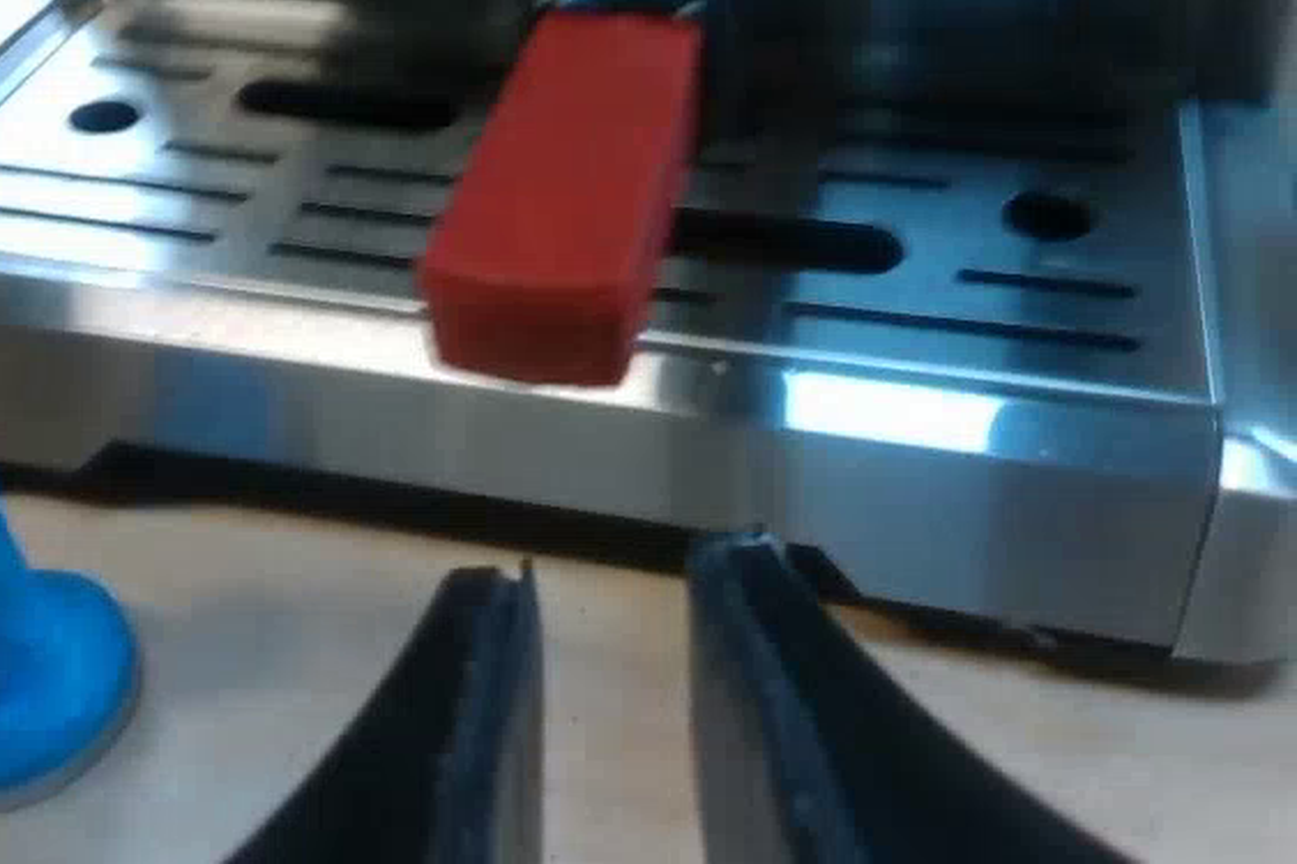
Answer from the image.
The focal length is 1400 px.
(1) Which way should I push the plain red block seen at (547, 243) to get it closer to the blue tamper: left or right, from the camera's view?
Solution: left
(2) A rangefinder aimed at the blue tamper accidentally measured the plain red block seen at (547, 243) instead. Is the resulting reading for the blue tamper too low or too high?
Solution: too low
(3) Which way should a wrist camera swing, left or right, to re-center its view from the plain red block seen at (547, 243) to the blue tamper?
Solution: left
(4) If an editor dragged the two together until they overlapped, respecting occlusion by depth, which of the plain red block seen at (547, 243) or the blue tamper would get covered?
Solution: the blue tamper
